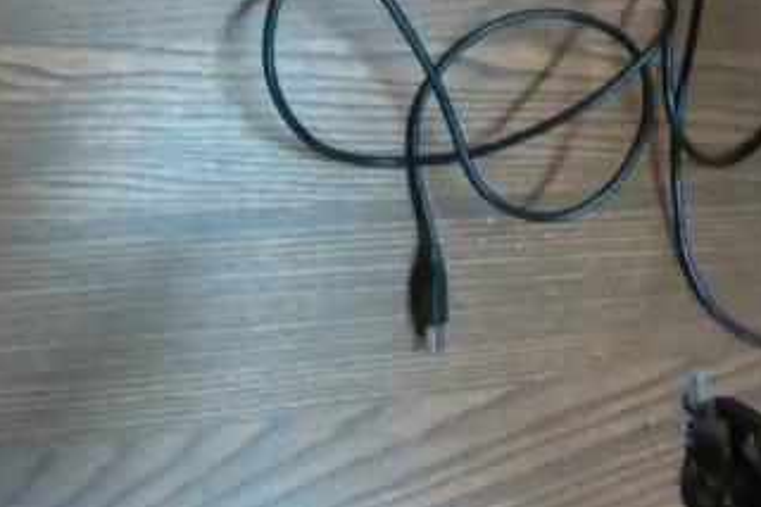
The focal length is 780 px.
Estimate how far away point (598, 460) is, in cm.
38.3
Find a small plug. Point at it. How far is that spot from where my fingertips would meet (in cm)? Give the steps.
Where the fingertips would meet: pixel (311, 427), depth: about 9.5 cm
Small plug: pixel (429, 274), depth: about 35.4 cm
Ahead = object depth - fingertip depth = 35.4 - 9.5 = 25.9 cm
Right of the fingertips: about 5.1 cm
Down from the fingertips: about 2.2 cm
Straight-line distance = sqrt(ahead^2 + right^2 + down^2) = sqrt(25.9^2 + 5.1^2 + 2.2^2) = 26.5 cm
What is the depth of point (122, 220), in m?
0.319
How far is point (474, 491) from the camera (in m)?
0.362
